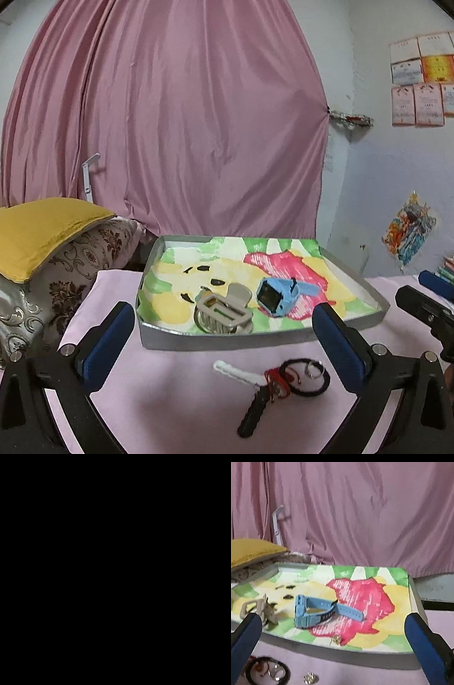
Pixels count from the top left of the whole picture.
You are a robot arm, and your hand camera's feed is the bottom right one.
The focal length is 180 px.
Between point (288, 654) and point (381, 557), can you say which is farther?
point (381, 557)

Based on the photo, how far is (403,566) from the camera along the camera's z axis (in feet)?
4.300

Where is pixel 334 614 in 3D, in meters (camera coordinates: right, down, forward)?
(-0.013, 0.071, 0.298)

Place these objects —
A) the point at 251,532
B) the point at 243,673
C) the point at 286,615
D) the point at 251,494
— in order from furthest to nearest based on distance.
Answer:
the point at 251,532 > the point at 251,494 > the point at 286,615 > the point at 243,673

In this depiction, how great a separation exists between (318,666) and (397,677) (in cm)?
9.8

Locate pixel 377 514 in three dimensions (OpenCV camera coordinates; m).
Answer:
(0.258, -0.427, 1.246)

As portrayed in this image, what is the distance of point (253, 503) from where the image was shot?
1.403 m

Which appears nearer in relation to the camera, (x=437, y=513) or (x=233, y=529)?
(x=437, y=513)

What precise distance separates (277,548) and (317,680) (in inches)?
34.30

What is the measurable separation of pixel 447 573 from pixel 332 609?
1.292 meters

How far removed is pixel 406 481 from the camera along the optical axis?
107.5cm

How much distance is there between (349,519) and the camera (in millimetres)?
1317

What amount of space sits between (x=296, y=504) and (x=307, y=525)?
208mm

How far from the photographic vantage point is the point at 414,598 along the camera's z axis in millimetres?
307

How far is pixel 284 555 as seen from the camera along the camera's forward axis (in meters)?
1.022

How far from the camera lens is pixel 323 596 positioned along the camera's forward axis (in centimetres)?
36.1

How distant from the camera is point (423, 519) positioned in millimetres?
1137
